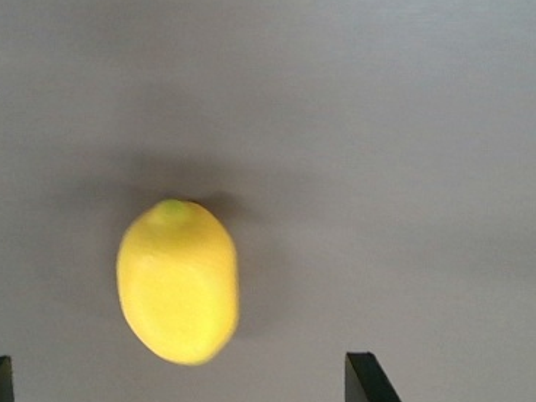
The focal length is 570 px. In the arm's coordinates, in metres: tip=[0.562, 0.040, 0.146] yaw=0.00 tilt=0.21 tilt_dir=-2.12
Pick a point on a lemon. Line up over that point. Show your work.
Lemon: pixel (175, 265)
Where the gripper would land: (225, 185)
Error right in the picture ≈ -0.020 m
Error up in the picture ≈ -0.024 m
Picture right, in the arm's axes = (cos(yaw), sin(yaw)) = (cos(0.00), sin(0.00)) = (1.000, 0.000)
Picture up, in the arm's axes = (-sin(yaw), cos(yaw)) = (0.000, 1.000)
Move = error right × picture right + error up × picture up = -0.020 × (1.000, 0.000) + (-0.024) × (0.000, 1.000) = (-0.020, -0.024) m
New position = tip + move = (0.562, 0.040) + (-0.020, -0.024) = (0.542, 0.016) m
Distance to move = √((-0.020)² + (-0.024)²) = 0.031 m
Already lined up (within 0.02 m)? 0.031 ≥ 0.02, so no
